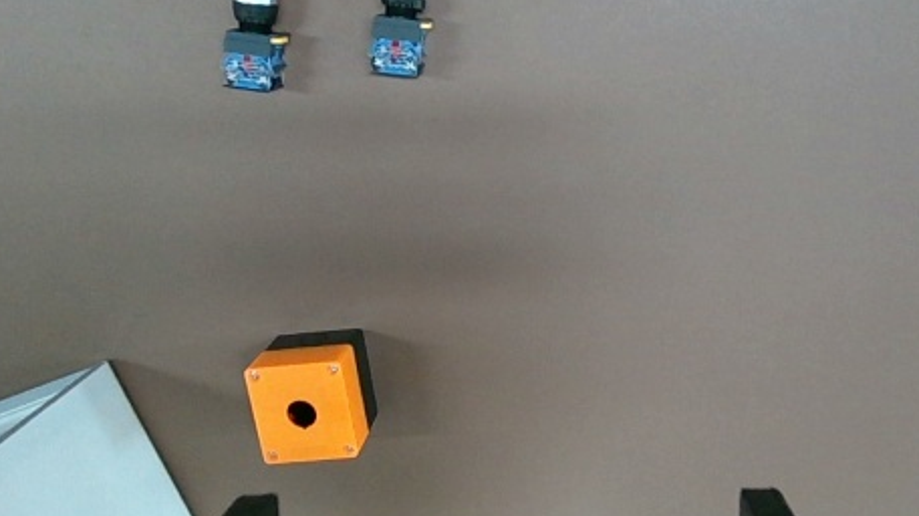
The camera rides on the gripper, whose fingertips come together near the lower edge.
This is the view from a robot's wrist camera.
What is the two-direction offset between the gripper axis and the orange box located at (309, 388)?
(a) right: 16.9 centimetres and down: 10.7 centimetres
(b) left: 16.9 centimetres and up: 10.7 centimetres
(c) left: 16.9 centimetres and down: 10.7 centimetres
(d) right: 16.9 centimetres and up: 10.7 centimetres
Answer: c
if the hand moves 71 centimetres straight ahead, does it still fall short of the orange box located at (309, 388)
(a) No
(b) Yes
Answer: a
